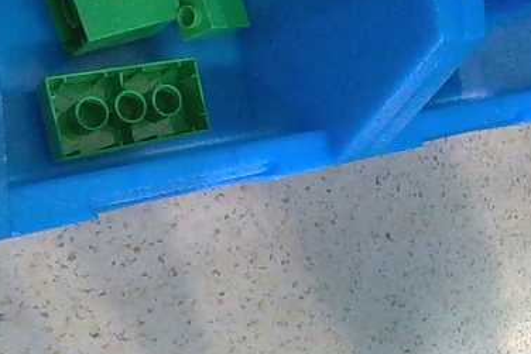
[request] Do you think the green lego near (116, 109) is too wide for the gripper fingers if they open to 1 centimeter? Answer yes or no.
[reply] Yes.
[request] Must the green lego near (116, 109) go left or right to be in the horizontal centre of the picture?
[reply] Right.
